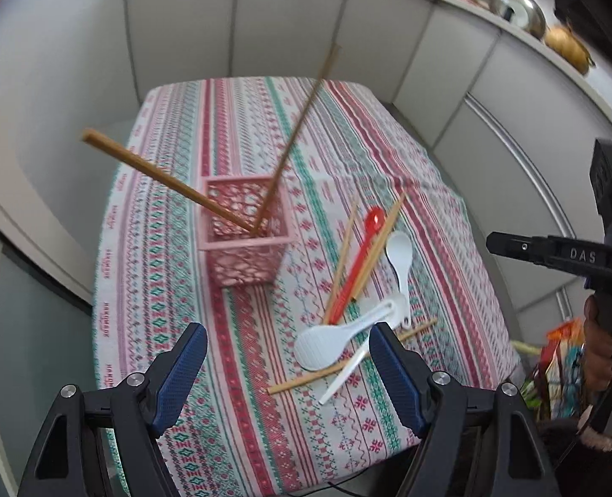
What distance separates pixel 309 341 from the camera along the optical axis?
266mm

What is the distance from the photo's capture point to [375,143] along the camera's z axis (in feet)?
1.601

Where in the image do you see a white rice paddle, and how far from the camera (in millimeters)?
(331,340), 271 millimeters

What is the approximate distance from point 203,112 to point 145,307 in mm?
393

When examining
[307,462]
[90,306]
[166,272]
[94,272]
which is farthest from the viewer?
[94,272]

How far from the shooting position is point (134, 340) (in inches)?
8.73

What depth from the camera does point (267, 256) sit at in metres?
0.230

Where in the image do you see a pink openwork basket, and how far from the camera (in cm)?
[247,243], 19.9 cm

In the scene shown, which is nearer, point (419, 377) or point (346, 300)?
point (419, 377)

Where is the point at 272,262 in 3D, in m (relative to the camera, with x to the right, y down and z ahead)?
(-0.032, 0.014, 0.245)

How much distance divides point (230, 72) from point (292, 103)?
23.19 inches

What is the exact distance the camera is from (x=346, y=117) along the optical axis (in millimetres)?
519

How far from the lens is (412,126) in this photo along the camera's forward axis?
1.078m

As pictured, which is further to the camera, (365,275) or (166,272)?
(365,275)

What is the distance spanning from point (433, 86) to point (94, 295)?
128.4 cm

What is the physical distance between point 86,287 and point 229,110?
0.420m

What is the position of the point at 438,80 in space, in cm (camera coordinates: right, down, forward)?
(57.4, -71.8, 82.2)

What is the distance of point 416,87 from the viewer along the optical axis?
966 mm

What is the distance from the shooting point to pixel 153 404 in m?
0.057
